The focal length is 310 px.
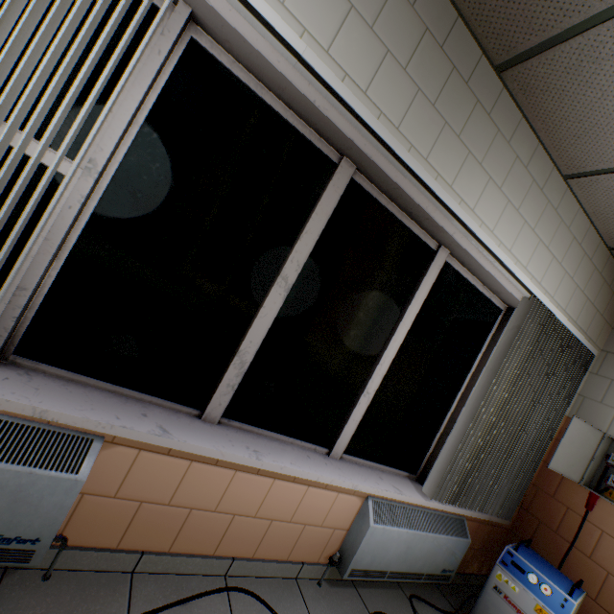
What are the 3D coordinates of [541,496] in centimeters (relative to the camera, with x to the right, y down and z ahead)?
(225, 182, 295)

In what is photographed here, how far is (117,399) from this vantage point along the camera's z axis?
4.70 ft

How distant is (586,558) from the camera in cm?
256

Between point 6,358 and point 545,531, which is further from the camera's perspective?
point 545,531

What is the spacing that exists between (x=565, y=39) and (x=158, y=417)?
2.71m

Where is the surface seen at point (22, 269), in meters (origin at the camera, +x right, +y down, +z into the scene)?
(-1.10, -0.15, 1.19)

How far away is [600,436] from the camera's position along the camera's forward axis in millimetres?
2691

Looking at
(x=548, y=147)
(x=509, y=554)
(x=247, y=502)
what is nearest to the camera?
(x=247, y=502)

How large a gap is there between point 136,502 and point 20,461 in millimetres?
545

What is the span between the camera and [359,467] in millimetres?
2158

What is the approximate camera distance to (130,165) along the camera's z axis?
133 centimetres

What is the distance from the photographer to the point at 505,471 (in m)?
2.51

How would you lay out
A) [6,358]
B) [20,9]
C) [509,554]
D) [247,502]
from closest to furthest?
[20,9]
[6,358]
[247,502]
[509,554]

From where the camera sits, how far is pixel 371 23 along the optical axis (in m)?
1.46

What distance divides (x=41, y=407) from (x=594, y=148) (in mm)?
3211

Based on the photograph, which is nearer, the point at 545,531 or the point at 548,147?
the point at 548,147

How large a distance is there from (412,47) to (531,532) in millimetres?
4022

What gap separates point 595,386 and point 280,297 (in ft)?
10.9

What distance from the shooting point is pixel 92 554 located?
1.40 m

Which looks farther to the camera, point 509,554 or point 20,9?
point 509,554

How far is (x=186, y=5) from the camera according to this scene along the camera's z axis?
1.23 meters

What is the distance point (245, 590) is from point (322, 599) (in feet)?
1.82

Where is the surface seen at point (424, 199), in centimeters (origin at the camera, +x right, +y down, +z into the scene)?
(68, -62, 177)
